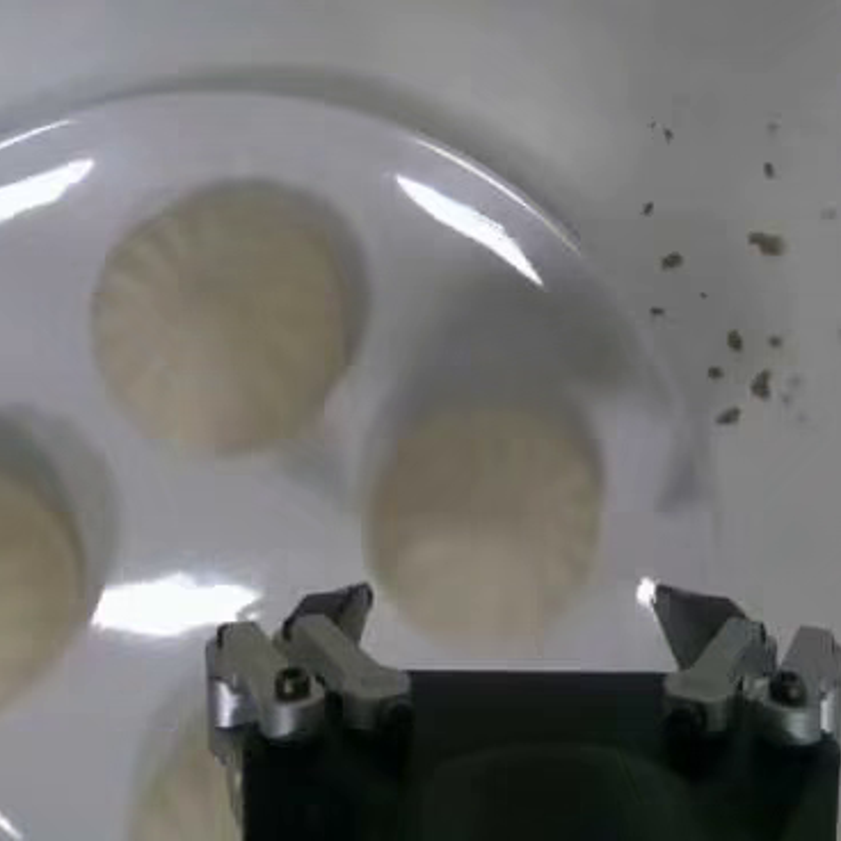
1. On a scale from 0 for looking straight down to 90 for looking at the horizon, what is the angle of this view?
5 deg
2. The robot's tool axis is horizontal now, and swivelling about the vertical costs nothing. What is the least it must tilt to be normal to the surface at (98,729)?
90 deg
